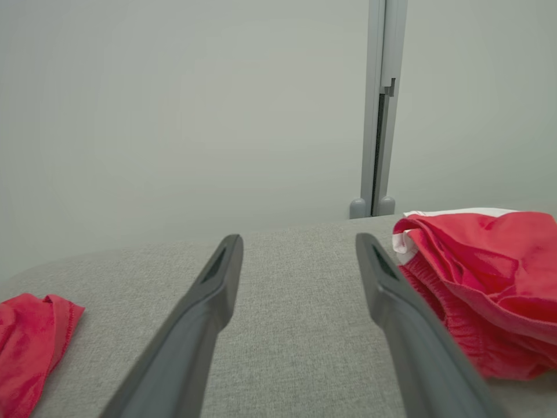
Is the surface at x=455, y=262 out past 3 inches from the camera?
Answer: yep
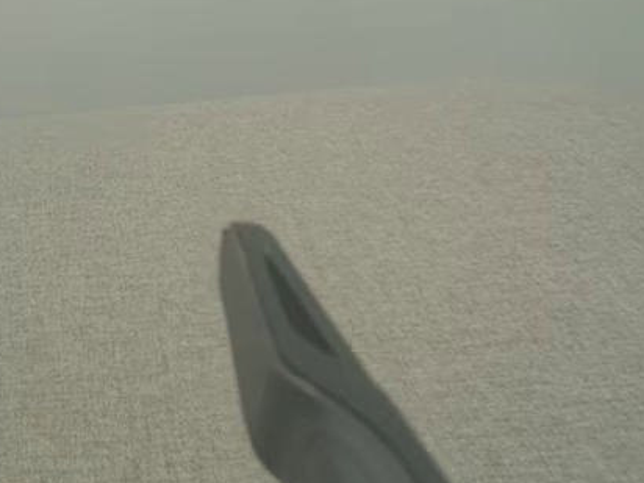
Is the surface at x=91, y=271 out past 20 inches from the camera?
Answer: nope
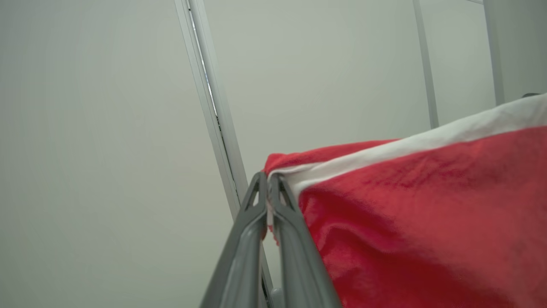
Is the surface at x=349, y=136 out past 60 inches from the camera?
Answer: nope
